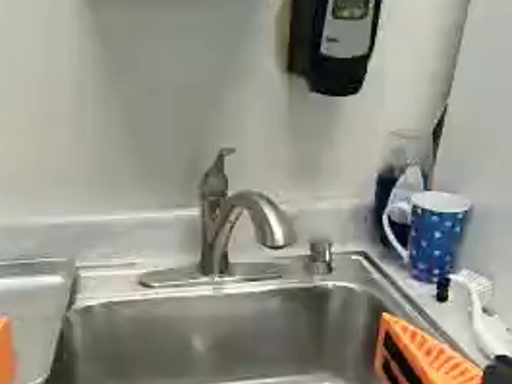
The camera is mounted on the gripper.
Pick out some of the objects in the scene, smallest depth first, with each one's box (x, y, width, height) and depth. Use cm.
- metal faucet: [139, 149, 159, 139]; 72.7 cm
- blue patterned mug: [383, 191, 88, 93]; 74.0 cm

